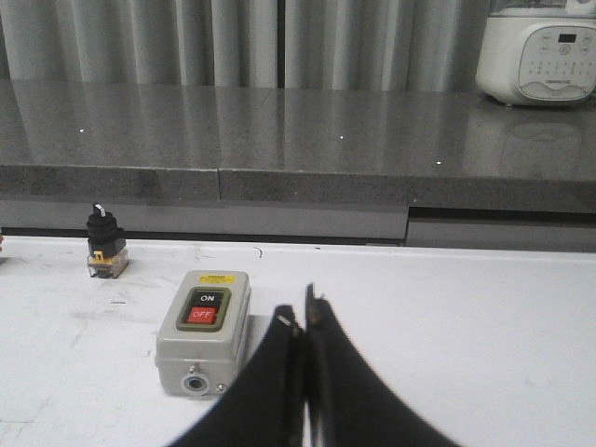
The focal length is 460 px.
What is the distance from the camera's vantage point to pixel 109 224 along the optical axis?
1.529ft

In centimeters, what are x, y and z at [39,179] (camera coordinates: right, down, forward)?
(-29.3, -3.8, 53.0)

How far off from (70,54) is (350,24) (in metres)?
0.681

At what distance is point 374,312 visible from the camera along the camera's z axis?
0.435 m

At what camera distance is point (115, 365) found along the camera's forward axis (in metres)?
0.365

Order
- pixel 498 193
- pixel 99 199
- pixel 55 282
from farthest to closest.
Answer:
pixel 99 199, pixel 498 193, pixel 55 282

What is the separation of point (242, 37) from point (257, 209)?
67.7 cm

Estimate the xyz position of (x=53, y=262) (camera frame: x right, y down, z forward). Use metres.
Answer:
(-0.266, 0.054, 0.509)

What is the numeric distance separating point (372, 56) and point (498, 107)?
33.0 centimetres

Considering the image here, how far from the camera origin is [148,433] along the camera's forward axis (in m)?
0.308

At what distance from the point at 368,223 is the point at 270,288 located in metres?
0.156

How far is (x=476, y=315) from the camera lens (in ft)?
1.422

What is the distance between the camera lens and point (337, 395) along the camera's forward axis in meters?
0.074

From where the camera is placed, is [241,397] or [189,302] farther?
[189,302]

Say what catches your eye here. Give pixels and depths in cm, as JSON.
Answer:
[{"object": "white appliance", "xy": [538, 51], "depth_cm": 80.8}]

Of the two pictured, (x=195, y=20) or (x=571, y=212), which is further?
(x=195, y=20)

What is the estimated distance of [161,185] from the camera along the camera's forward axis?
0.526m

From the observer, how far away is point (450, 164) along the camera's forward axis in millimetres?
552
